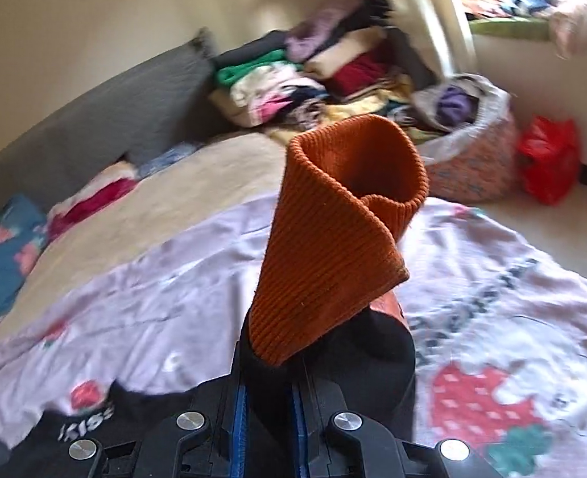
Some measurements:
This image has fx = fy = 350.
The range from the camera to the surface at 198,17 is 187.7 centimeters.
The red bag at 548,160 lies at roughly 102.9 centimeters from the camera.
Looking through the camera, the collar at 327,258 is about 7.9 centimeters away.
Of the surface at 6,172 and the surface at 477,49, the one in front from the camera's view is the surface at 477,49.
